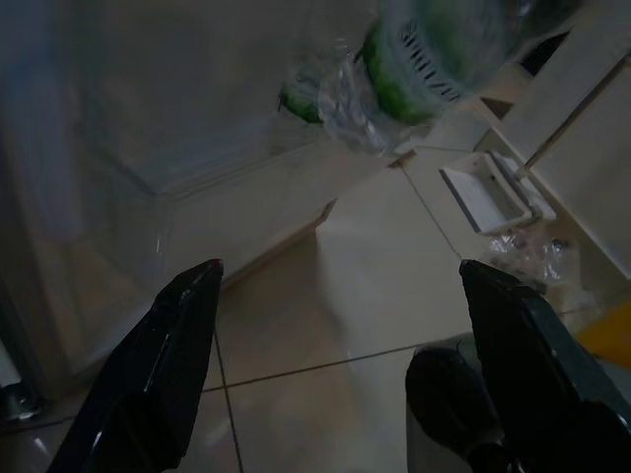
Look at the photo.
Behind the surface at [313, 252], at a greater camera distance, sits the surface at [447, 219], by 28 cm.
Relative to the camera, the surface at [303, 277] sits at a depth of 78 cm.
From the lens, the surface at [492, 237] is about 105 cm away.
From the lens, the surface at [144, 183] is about 25 cm away.
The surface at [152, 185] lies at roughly 25 cm from the camera.
